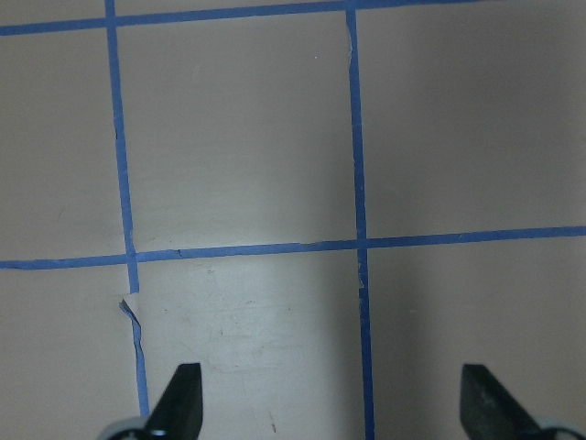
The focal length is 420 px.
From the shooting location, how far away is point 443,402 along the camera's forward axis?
0.452 meters

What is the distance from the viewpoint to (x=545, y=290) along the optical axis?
441 mm

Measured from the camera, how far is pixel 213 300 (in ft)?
1.466

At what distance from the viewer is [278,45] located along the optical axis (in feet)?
1.393

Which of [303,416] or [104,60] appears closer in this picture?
[104,60]

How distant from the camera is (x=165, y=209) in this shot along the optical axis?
0.439 meters

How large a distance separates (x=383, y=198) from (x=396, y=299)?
106 millimetres

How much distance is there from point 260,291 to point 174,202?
129 mm

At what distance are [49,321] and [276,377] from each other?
24.9 cm

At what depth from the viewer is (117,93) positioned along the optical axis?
1.412 feet

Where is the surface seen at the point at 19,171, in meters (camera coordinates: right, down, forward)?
(-0.285, -0.052, 0.438)

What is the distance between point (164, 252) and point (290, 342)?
163 millimetres

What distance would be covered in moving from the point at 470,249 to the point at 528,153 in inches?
4.46

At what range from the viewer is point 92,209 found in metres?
0.440

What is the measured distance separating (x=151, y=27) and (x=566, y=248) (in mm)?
478

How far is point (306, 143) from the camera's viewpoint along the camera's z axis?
0.432 metres

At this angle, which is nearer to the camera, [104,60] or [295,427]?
[104,60]

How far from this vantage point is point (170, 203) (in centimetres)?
43.9

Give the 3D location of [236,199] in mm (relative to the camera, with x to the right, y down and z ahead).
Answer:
(-61, -23, 438)

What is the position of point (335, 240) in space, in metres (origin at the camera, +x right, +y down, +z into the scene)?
(0.042, 0.020, 0.440)
